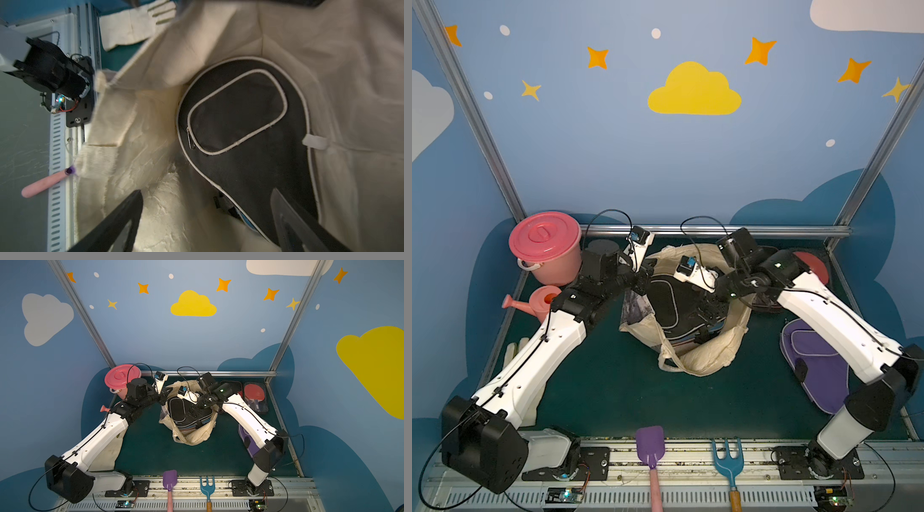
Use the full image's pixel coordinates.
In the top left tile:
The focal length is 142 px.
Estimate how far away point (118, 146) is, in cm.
13.6
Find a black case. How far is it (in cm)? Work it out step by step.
Position in the image: (240, 113)
Edges: (209, 181), (307, 112)
Size in pixels = sqrt((307 - 209)^2 + (181 - 112)^2) = 120 px
Real size ≈ 18.4 cm
Distance = focal length * real size / size in pixels = 142 * 18.4 / 120 = 21.8 cm
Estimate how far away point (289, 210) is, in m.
0.073
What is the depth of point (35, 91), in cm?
41.9
